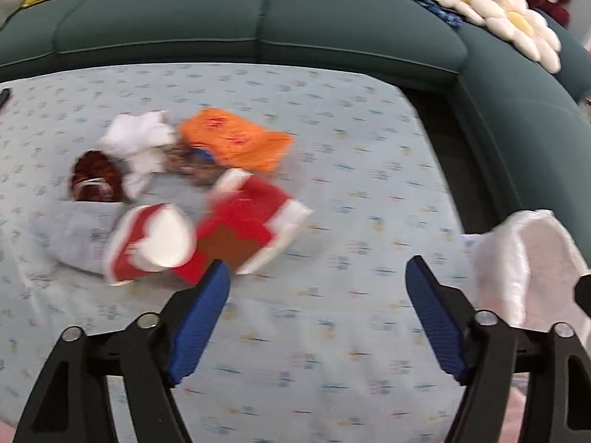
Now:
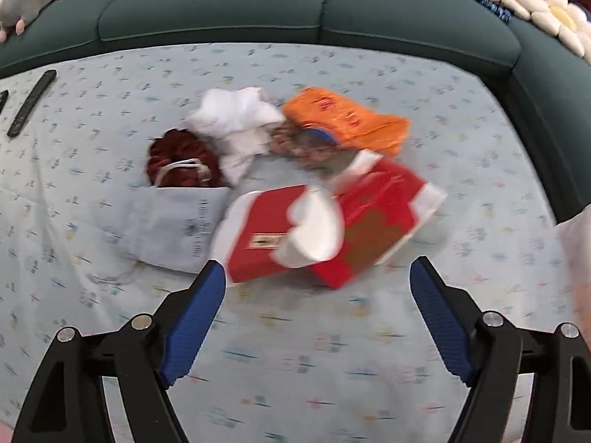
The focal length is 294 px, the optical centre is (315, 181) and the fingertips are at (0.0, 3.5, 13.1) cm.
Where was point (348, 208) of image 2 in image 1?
[203, 223]
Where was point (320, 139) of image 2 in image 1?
[206, 158]
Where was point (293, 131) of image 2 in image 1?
[186, 151]
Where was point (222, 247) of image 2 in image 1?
[110, 253]
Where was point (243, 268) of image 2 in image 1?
[120, 270]
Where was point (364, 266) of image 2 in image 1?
[230, 274]
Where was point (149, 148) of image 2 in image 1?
[74, 166]
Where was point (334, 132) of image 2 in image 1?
[215, 152]
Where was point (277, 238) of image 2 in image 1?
[136, 247]
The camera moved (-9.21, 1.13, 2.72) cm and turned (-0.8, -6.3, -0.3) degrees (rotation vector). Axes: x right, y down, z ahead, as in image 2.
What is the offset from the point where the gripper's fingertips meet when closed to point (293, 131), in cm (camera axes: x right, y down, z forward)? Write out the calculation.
In image 1: (186, 151)
Lens distortion: too large to triangulate
Depth: about 30.8 cm
Right of the camera = (x - centre x) * depth / focal length = (293 - 315) * 30.8 / 294 = -2.3 cm
Down from the camera = (y - centre y) * depth / focal length = (131 - 181) * 30.8 / 294 = -5.2 cm
Offset = (right, down, depth) - fingertips = (-2.3, -5.2, 30.8) - (0.0, 3.5, 13.1) = (-2.3, -8.7, 17.7) cm
Between the fingers? no
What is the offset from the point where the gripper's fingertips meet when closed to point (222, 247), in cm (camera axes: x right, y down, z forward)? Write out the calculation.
In image 1: (110, 253)
Lens distortion: too large to triangulate
Depth: about 21.0 cm
Right of the camera: about -7.0 cm
Down from the camera: about 5.0 cm
Offset = (right, down, depth) - fingertips = (-7.0, 5.0, 21.0) - (0.0, 3.5, 13.1) = (-7.0, 1.5, 7.9) cm
Between the fingers? no
